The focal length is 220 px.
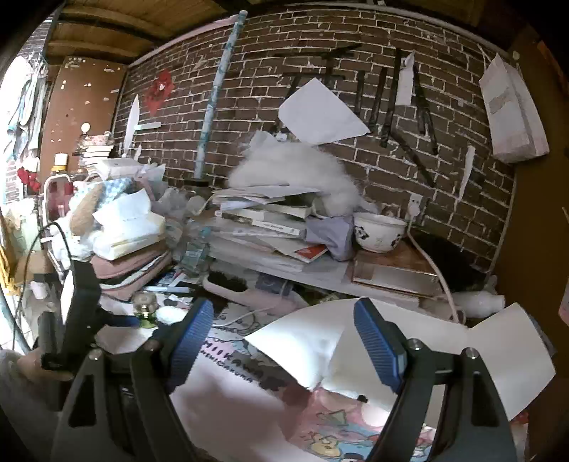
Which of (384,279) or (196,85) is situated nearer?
(384,279)

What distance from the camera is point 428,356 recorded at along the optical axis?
6.2 centimetres

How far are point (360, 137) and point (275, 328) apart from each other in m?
0.64

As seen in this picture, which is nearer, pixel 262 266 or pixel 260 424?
pixel 260 424

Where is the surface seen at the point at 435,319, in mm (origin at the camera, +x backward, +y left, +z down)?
(-197, -176, 92)

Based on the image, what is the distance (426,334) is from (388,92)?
0.70 m

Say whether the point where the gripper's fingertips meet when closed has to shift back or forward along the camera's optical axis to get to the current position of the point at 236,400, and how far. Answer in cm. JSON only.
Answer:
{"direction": "forward", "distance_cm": 8.5}

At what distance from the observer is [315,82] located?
60.5cm

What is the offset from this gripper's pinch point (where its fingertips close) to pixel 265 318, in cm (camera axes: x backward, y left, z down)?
(-24.8, 3.5, 10.5)

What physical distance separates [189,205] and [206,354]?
19.17 inches

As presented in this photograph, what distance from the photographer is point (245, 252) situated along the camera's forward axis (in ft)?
1.47

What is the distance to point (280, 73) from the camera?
0.65 m

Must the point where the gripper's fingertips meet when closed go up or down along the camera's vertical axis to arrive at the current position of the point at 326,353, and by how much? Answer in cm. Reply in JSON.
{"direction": "down", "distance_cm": 5.4}

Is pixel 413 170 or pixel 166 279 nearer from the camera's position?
pixel 166 279

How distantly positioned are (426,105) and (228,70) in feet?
2.65

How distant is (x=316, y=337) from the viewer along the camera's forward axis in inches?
6.89

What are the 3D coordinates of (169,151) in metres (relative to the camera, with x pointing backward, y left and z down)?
(-0.947, 0.592, -0.460)

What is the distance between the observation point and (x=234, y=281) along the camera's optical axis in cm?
40.8

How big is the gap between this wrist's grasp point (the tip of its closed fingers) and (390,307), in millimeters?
159

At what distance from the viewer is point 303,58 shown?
0.60 m

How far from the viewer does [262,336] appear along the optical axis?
0.18 metres

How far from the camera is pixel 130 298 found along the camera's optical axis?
12.87 inches

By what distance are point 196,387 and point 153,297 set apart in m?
0.16

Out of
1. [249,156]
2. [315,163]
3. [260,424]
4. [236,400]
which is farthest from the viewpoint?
[249,156]

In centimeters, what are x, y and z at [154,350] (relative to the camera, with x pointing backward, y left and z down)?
(-6.6, 5.0, 4.3)

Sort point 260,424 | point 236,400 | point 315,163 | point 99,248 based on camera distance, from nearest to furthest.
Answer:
point 260,424, point 236,400, point 99,248, point 315,163

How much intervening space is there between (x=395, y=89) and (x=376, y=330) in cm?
75.4
